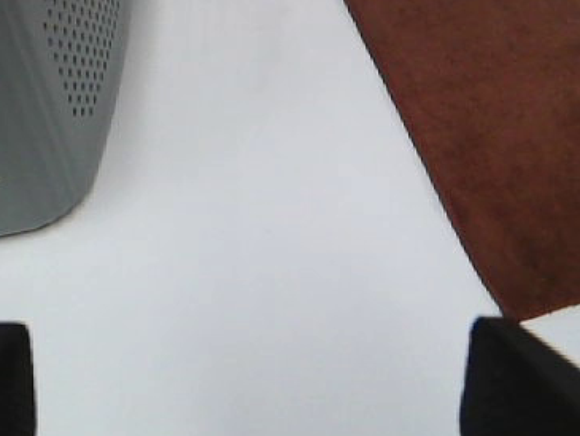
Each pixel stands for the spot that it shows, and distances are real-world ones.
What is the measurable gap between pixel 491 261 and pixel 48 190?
0.807ft

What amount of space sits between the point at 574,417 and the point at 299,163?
0.40 metres

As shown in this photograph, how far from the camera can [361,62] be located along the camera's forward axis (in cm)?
53.4

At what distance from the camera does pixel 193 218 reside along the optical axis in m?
0.46

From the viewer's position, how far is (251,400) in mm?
391

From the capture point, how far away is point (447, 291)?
42.4 cm

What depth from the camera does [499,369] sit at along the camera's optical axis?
10.9 cm

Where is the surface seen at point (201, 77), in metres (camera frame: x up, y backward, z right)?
(0.097, -0.534, -0.061)

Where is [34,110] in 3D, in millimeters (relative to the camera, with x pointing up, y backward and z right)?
(54, -387, -129)

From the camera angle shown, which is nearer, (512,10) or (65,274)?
(65,274)

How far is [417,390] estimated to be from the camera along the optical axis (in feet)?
1.28

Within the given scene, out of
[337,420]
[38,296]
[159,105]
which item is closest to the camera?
[337,420]

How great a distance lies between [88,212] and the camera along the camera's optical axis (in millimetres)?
467

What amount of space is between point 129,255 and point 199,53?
0.17 meters

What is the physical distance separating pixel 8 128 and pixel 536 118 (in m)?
0.31

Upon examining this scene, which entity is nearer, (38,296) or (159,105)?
(38,296)

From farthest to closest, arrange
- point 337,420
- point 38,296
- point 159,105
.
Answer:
point 159,105
point 38,296
point 337,420

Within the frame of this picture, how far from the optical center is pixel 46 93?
39.1 centimetres

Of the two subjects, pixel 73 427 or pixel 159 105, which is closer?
pixel 73 427

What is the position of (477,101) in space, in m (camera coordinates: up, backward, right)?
(0.075, -0.506, 0.120)

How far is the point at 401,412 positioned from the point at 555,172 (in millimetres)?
178

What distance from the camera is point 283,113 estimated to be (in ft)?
1.67

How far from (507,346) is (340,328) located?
306 millimetres
